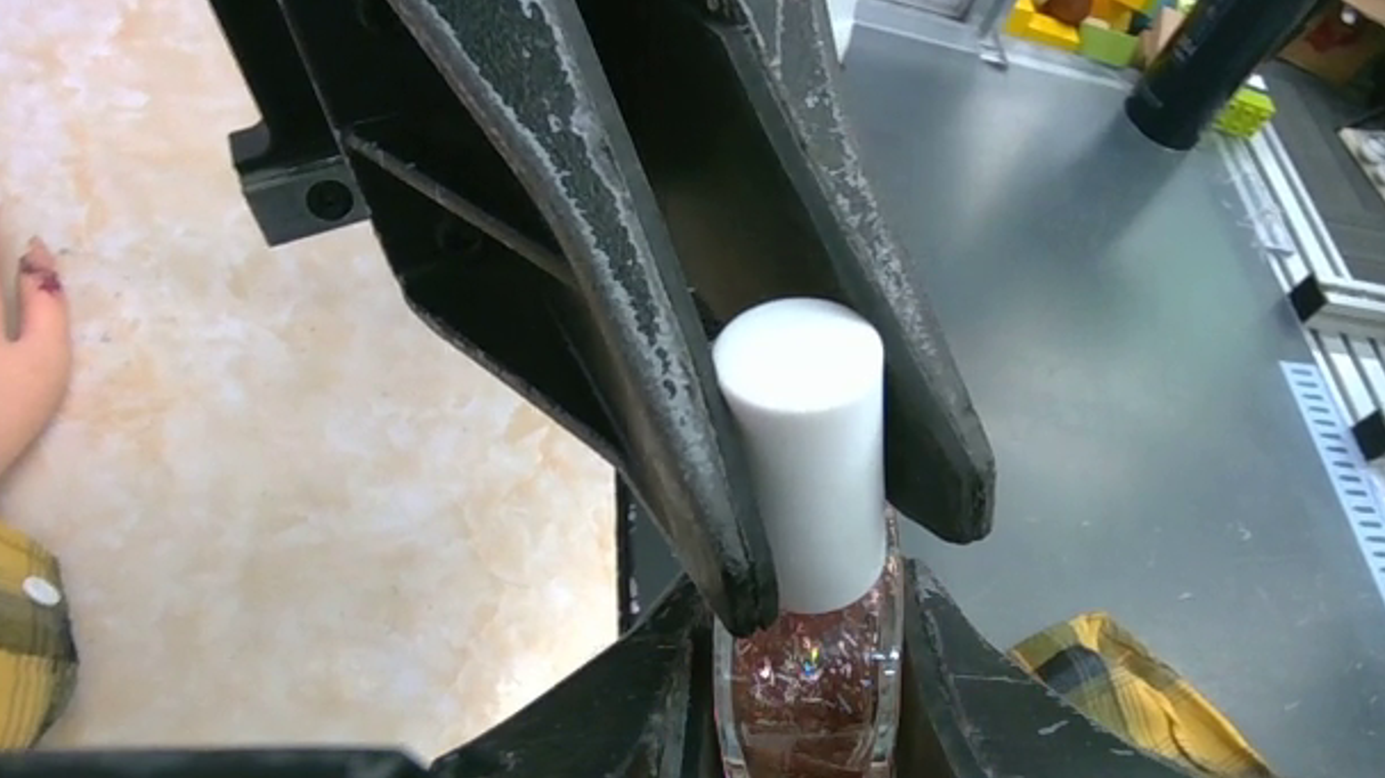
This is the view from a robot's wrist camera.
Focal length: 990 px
1. Starting from the white cap located at (795, 354), which way in the image do you go to reach the bottle: up or down?
Down.
2. Is the gripper opening of 1 inch too narrow to fit around the white cap located at (795, 354)?
No.
